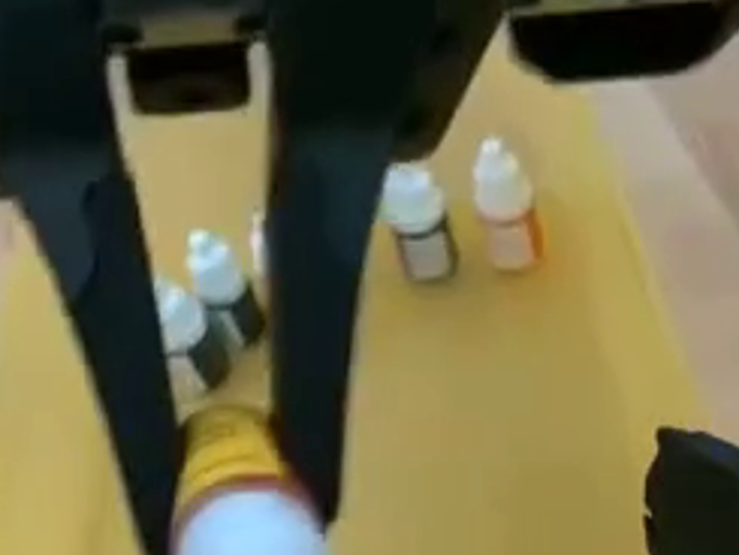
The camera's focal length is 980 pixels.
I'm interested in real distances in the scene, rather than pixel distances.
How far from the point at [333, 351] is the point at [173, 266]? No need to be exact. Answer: A string stretched from the point at [173, 266] to the point at [333, 351] would measure 271 millimeters.
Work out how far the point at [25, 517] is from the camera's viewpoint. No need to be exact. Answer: The point at [25, 517] appears at a camera distance of 316 millimeters.
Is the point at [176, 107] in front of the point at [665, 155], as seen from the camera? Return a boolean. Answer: True
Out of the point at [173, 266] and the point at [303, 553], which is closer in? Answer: For the point at [173, 266] versus the point at [303, 553], closer to the camera is the point at [303, 553].
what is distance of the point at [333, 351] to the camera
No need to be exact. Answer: The photo places the point at [333, 351] at a depth of 124 millimeters.
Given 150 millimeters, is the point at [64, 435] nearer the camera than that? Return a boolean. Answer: False
